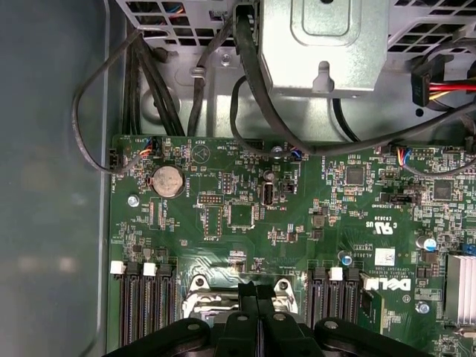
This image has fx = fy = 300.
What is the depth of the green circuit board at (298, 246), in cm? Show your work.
Real size: about 23.3 cm
Opposite edges: (110, 243), (461, 249)
Apparent size = sqrt((461 - 110)^2 + (249 - 243)^2) = 351 px
Depth = focal length * real size / apparent size = 300 * 23.3 / 351 = 19.9 cm
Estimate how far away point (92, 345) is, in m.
0.184
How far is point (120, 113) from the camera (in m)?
0.206
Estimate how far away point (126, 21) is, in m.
0.195
